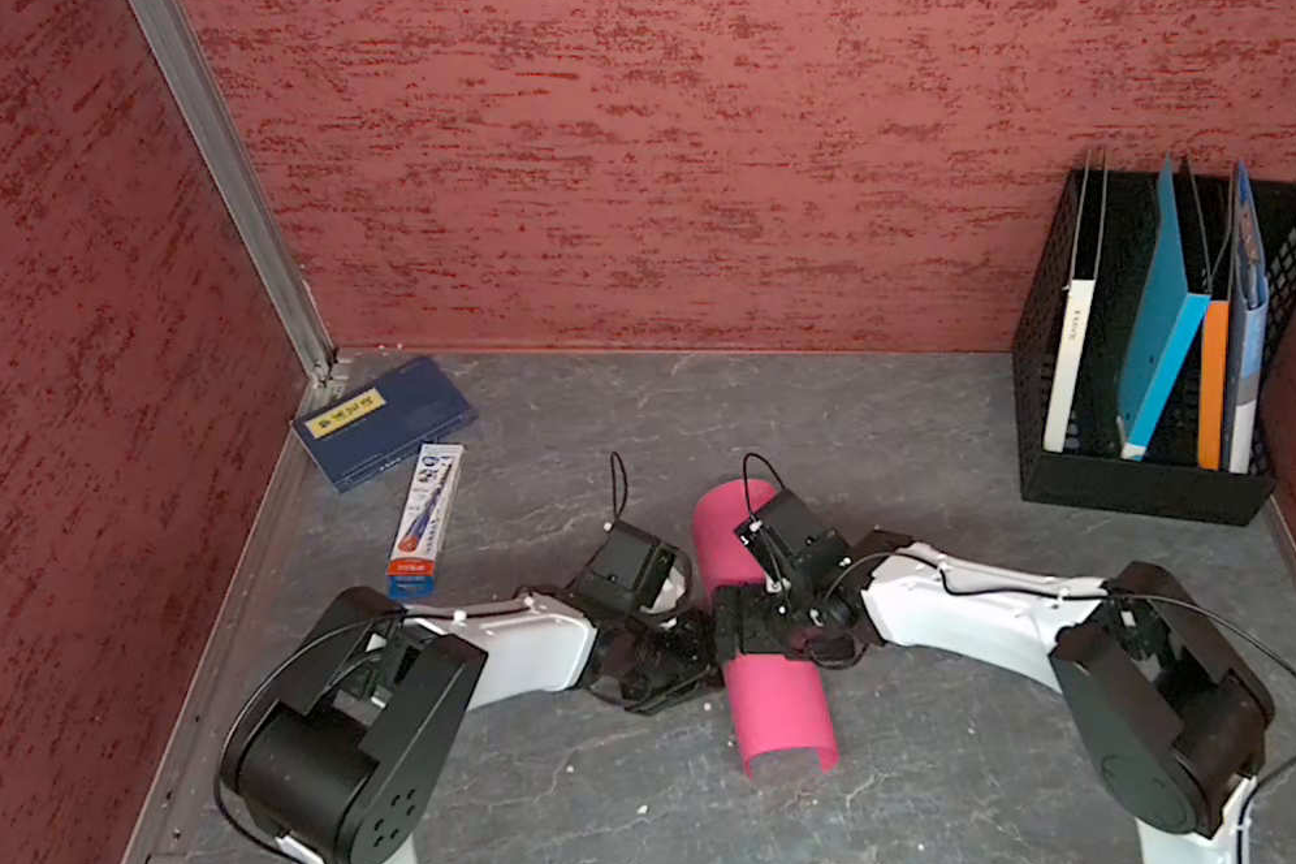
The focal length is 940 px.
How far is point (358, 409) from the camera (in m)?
1.155
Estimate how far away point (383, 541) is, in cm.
104.3
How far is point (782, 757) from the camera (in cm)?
89.2
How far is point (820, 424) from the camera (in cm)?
115.9
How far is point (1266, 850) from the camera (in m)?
0.851
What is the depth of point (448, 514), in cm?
106.0
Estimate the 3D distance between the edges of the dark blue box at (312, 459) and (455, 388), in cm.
18.7
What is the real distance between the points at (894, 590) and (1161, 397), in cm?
46.0
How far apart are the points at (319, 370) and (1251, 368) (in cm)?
110.4
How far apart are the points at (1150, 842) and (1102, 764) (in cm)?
8.1
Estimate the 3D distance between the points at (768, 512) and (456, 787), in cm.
40.1
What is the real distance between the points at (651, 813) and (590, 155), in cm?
68.3
